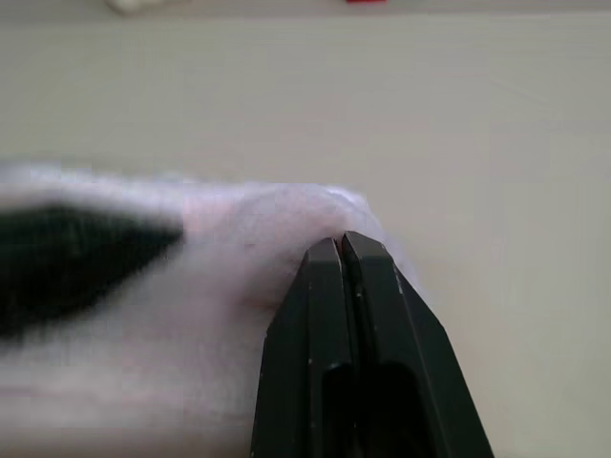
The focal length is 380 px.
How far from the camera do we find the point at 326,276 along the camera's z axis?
2.85 inches

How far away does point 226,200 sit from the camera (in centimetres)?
11.2

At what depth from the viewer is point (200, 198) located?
11.6 cm

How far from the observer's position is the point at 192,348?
86 mm

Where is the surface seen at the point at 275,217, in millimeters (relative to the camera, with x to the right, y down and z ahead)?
(-7, -4, 99)

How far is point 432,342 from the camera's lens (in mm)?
61

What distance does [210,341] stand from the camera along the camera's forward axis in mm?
87

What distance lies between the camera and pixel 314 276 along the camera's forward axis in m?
0.07

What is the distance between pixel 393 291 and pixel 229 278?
0.04m

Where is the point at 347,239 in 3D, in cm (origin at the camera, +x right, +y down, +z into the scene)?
(1.1, 0.2, 8.5)

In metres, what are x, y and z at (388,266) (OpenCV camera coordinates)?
(0.017, 0.007, 0.072)

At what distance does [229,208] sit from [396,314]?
0.203 ft

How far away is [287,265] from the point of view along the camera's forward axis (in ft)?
0.31

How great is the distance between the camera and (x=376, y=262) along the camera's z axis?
0.07m
